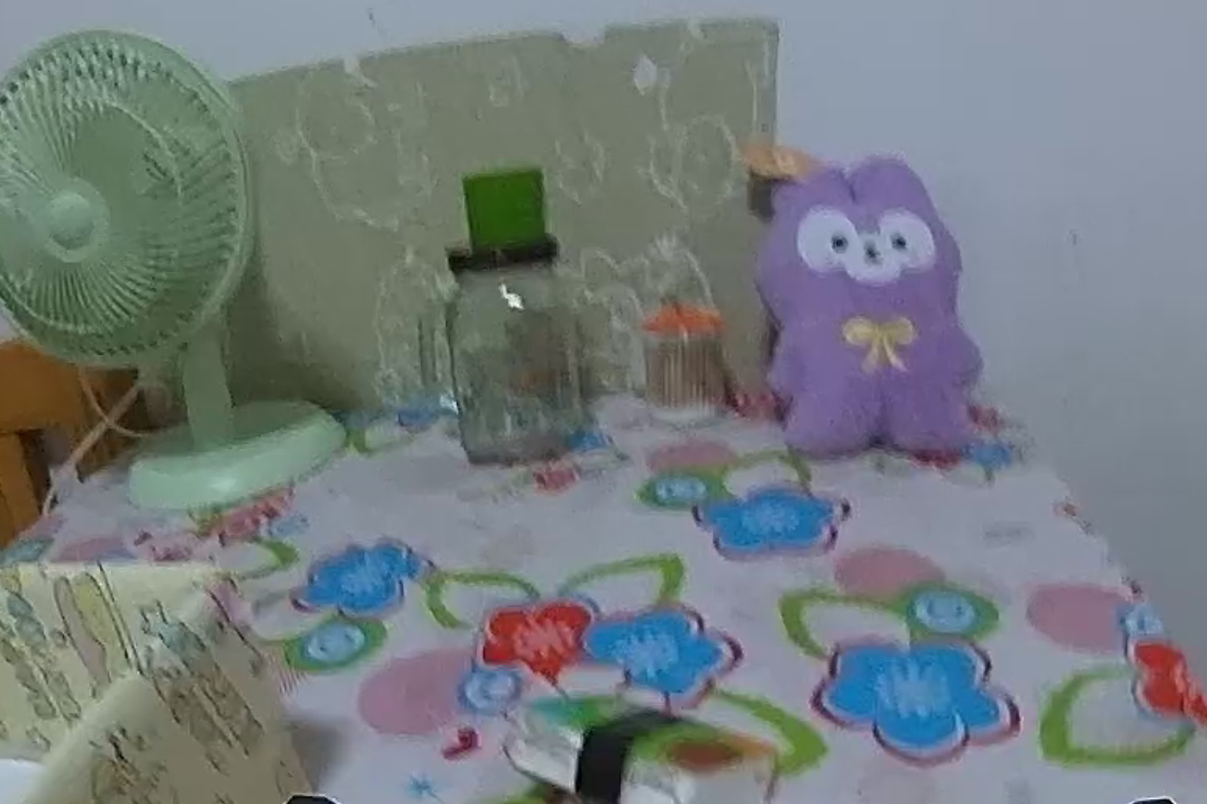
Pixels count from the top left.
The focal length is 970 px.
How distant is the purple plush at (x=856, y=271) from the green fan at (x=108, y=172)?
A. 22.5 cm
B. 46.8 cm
B
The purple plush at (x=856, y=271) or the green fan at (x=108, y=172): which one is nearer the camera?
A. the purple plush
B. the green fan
B
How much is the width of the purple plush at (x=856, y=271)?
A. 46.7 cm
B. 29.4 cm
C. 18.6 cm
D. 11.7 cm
D
